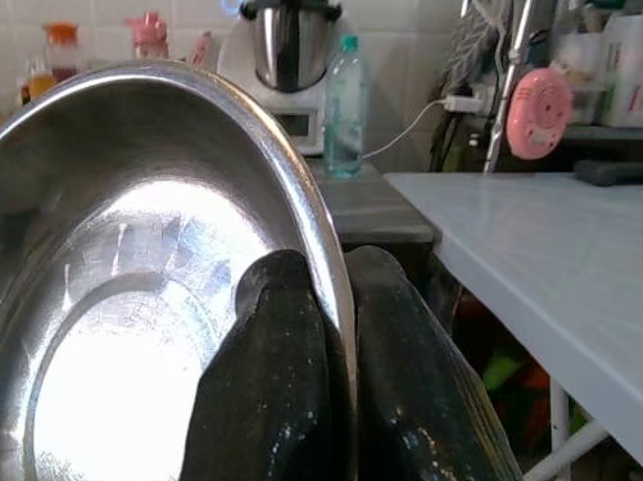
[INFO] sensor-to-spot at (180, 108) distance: 11.7 centimeters
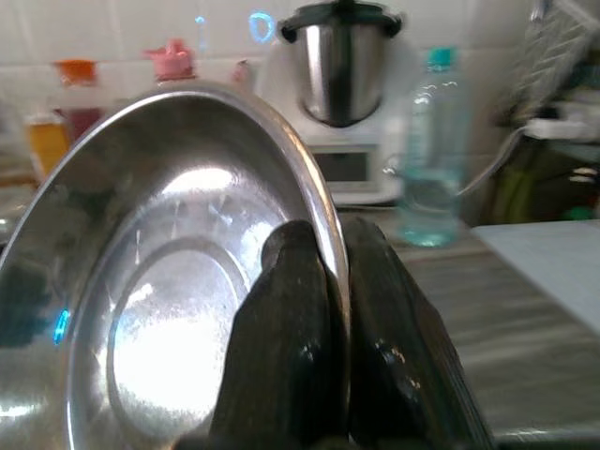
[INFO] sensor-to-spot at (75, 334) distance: 16.9 centimeters
